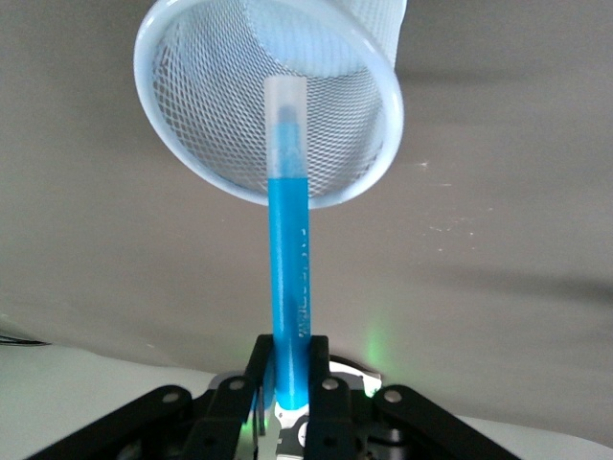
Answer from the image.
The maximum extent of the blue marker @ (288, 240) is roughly thirteen centimetres.
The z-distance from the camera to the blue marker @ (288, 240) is fourteen centimetres.
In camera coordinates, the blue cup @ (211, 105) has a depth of fifteen centimetres.
